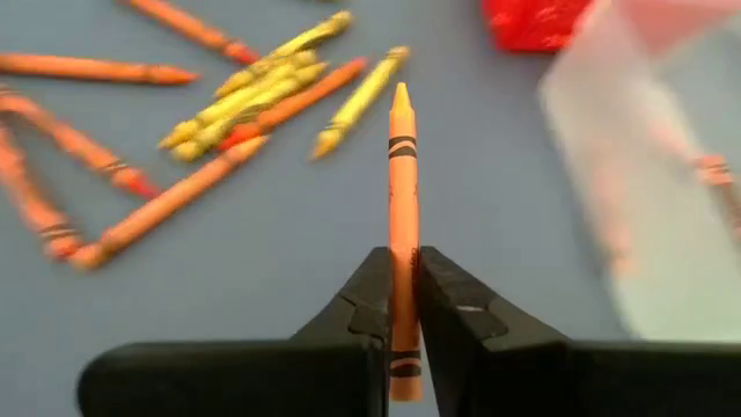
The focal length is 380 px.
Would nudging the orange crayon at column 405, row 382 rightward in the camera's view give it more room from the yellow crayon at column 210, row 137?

yes

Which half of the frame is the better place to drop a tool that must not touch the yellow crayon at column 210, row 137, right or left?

right

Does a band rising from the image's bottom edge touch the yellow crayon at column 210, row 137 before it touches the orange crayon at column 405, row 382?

no

